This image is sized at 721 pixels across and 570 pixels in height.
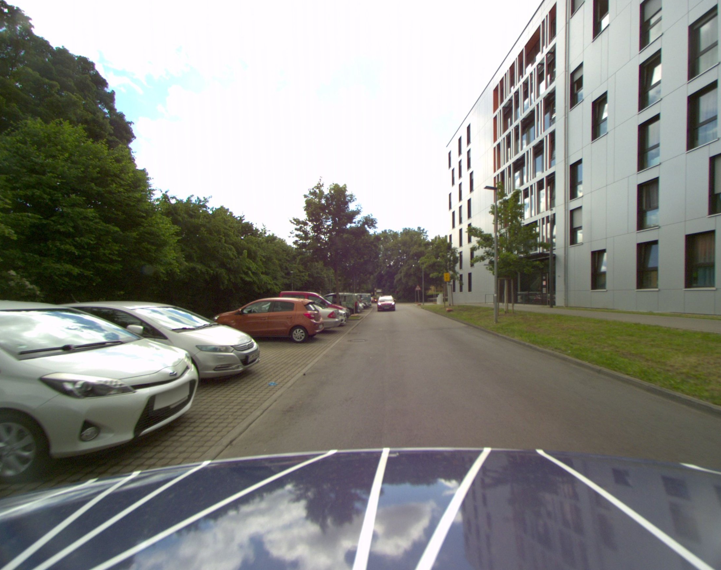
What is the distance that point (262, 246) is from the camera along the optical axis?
91.9 feet

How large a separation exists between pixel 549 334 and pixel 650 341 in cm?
270

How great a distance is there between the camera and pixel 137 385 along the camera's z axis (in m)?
3.25

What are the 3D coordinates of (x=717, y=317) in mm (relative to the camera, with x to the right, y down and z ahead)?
(13455, 1205, 10004)

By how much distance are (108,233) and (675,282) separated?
22505 mm

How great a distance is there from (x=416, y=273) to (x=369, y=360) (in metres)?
59.7

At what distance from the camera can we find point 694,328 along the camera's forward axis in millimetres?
7694

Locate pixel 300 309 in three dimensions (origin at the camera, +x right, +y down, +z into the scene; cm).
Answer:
(-193, 81, 1016)

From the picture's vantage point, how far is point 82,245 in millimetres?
10939

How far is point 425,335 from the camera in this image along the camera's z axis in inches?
467

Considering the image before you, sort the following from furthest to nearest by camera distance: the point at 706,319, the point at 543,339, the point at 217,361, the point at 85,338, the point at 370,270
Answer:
the point at 370,270, the point at 706,319, the point at 543,339, the point at 217,361, the point at 85,338

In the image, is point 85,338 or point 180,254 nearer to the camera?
point 85,338

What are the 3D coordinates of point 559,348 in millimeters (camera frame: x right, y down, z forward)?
(5310, 1689, 7394)

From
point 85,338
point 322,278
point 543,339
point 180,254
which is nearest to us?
point 85,338

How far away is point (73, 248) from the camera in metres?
11.4

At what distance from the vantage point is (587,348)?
7.09m

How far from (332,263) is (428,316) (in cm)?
807

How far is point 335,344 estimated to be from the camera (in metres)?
10.5

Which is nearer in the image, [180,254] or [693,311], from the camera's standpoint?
[693,311]

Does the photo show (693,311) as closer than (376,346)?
No

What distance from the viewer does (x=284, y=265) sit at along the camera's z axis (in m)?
32.3

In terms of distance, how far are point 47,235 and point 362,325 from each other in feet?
41.9

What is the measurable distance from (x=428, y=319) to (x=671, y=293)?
11634 mm
